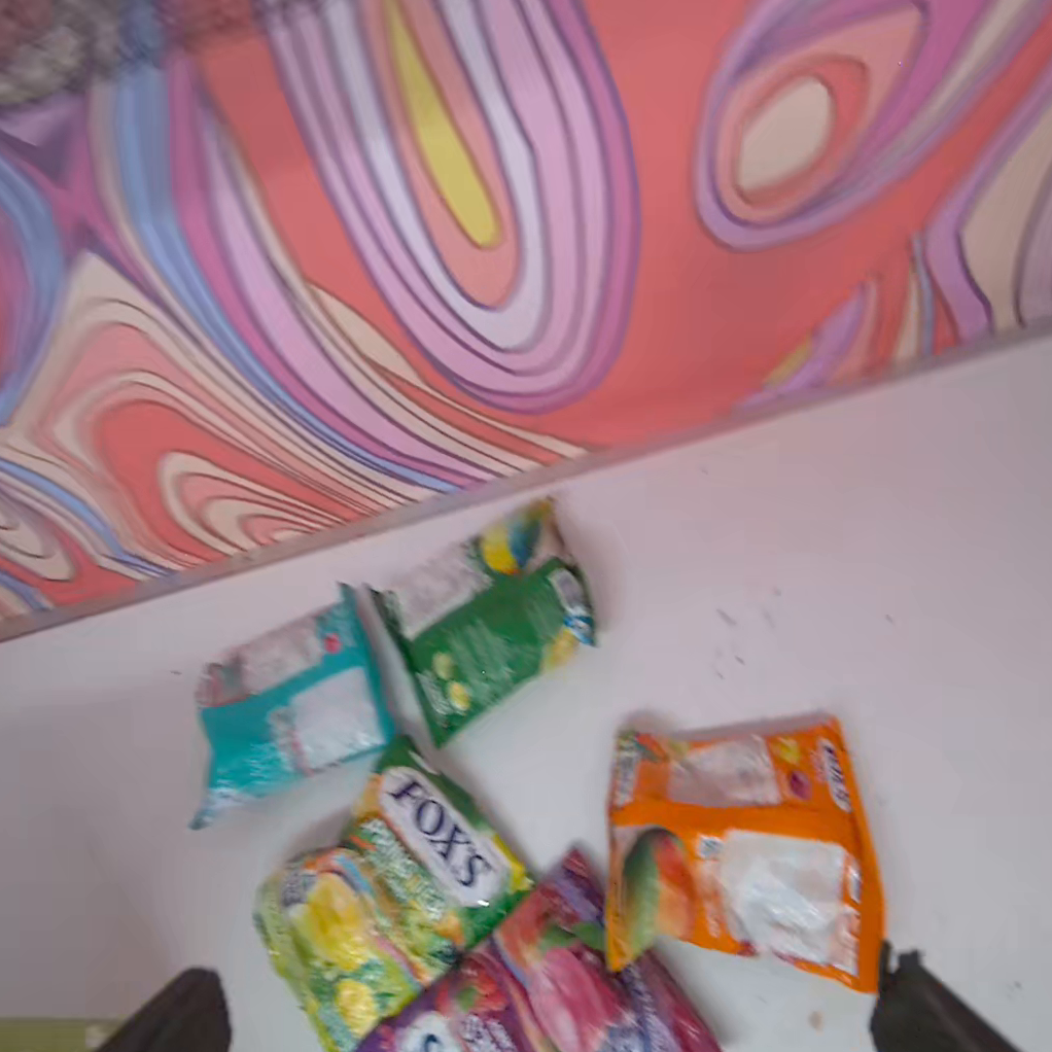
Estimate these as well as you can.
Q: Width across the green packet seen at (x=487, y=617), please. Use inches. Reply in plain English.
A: In reality, the green packet seen at (x=487, y=617) is 5.4 in wide.
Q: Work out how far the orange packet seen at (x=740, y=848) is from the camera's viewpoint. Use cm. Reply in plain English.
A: The camera sees the orange packet seen at (x=740, y=848) at a depth of 36.4 cm.
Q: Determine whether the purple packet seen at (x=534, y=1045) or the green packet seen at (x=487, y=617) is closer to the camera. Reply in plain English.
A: Comparing the purple packet seen at (x=534, y=1045) with the green packet seen at (x=487, y=617), the nearer to the camera is the purple packet.
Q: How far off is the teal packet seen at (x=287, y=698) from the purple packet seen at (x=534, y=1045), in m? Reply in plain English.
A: The purple packet seen at (x=534, y=1045) and the teal packet seen at (x=287, y=698) sit about 0.275 m from each other.
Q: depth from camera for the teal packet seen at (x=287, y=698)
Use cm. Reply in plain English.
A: The z-distance from the camera to the teal packet seen at (x=287, y=698) is 49.7 cm.
